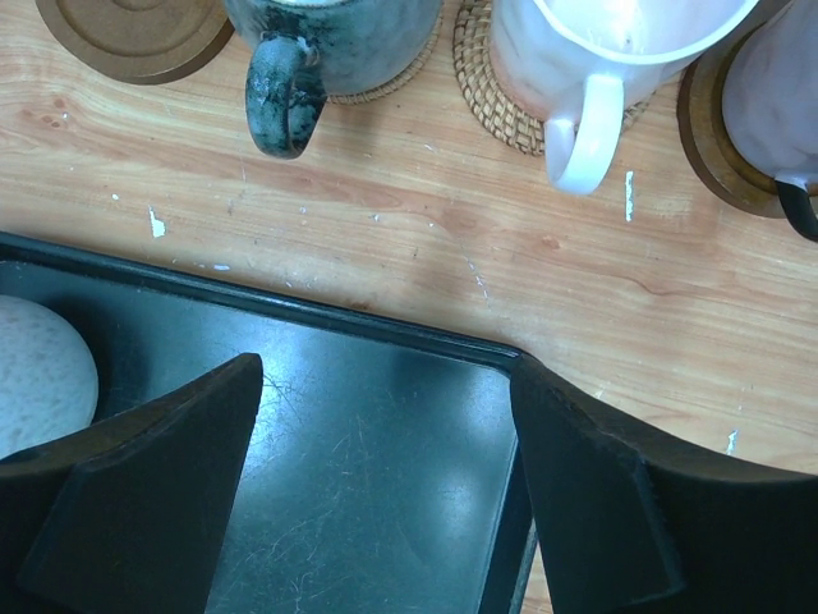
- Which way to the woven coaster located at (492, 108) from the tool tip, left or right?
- Right, judging by the image.
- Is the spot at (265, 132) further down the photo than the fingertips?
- No.
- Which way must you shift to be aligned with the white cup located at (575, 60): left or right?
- Easy: right.
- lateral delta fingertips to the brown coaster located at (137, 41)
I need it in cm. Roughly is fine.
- Something like 13 cm left.
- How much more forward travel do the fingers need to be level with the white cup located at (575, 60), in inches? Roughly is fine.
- 4 in ahead.
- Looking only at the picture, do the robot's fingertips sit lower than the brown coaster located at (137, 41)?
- Yes.
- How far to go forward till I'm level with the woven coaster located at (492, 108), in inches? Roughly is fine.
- 6 in more.
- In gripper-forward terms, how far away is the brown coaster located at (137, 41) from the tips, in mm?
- 187 mm.
